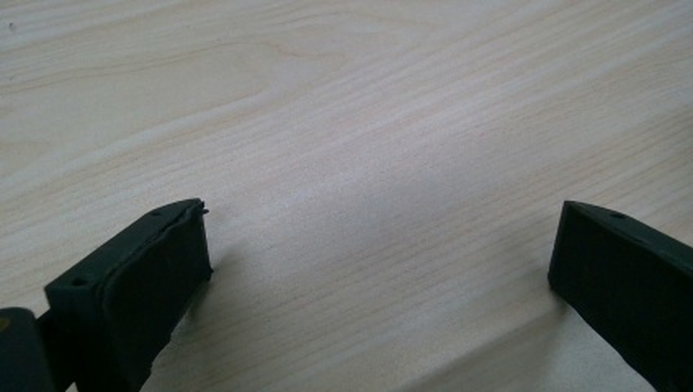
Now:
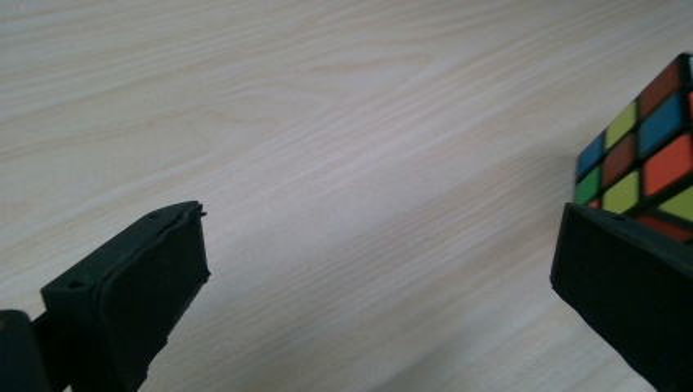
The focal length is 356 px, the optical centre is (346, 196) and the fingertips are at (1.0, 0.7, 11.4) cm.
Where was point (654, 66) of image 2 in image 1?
out of view
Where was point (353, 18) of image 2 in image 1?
out of view
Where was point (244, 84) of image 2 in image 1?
[306, 12]
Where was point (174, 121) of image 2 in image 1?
[220, 53]
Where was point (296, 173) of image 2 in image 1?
[372, 122]
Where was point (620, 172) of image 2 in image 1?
out of view
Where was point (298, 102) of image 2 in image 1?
[373, 35]
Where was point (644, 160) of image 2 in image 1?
out of view
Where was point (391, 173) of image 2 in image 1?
[496, 128]
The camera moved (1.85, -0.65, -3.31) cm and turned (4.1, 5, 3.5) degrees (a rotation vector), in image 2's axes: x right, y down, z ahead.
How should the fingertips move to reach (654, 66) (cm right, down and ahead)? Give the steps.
Match in image 1: out of view, so can't triangulate
Estimated depth: about 20.3 cm
Right of the camera: about 17.8 cm
Down from the camera: about -7.5 cm
Offset = (right, down, depth) - fingertips = (17.8, -7.5, 20.3) - (1.0, 0.7, 11.4) = (16.8, -8.2, 8.9) cm
Between the fingers? no
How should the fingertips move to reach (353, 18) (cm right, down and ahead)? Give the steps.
Match in image 1: out of view, so can't triangulate
Estimated depth: about 21.2 cm
Right of the camera = (x - centre x) * depth / focal length = (353 - 346) * 21.2 / 356 = 0.4 cm
Down from the camera = (y - centre y) * depth / focal length = (18 - 196) * 21.2 / 356 = -10.6 cm
Offset = (right, down, depth) - fingertips = (0.4, -10.6, 21.2) - (1.0, 0.7, 11.4) = (-0.6, -11.3, 9.8) cm
Between the fingers? no
